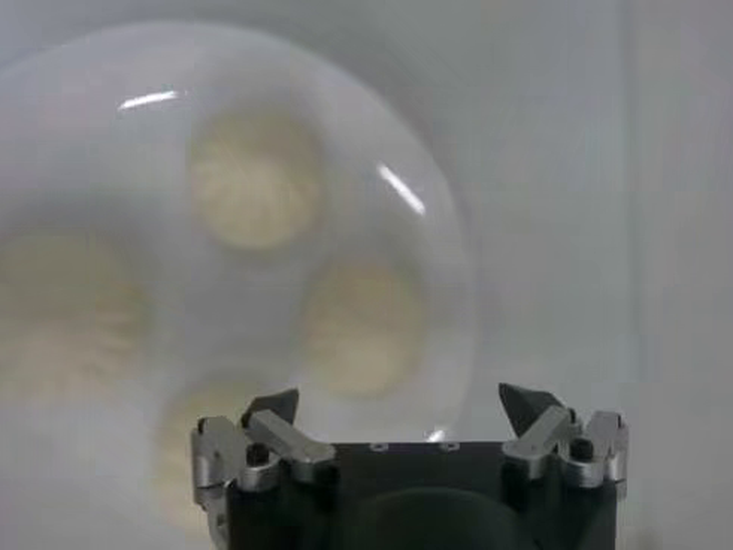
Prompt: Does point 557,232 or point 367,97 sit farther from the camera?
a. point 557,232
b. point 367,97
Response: a

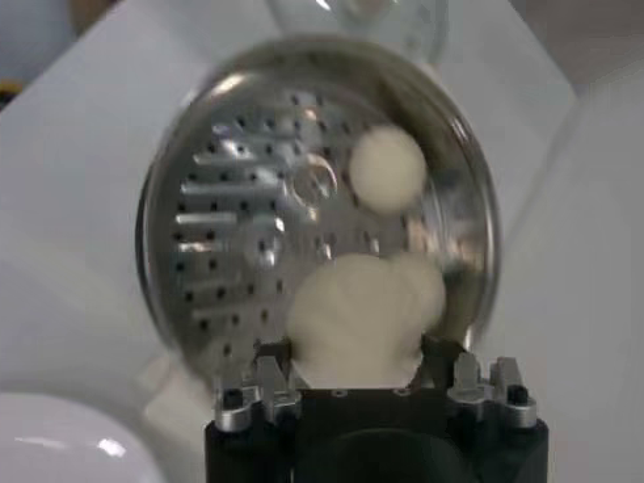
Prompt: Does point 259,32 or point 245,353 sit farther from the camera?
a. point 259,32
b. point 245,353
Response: a

